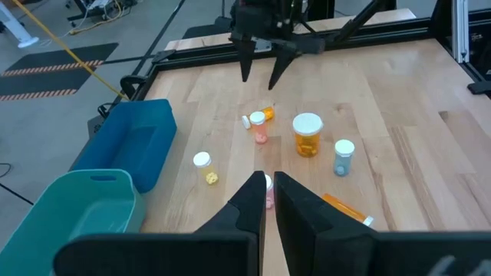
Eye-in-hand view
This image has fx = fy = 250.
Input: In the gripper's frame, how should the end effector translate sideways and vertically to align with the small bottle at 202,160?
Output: 8.1 centimetres left; 10.5 centimetres down
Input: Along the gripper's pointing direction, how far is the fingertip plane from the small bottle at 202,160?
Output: around 25.3 centimetres
